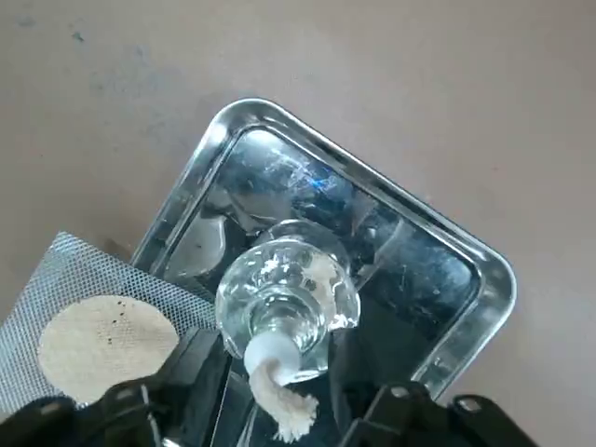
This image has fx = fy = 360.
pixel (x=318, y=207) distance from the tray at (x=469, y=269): 10.2 cm
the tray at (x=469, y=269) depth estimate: 22.4 cm
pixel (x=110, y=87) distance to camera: 22.5 cm
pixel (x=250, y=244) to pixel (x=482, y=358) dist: 16.9 cm
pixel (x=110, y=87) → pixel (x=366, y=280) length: 20.3 cm
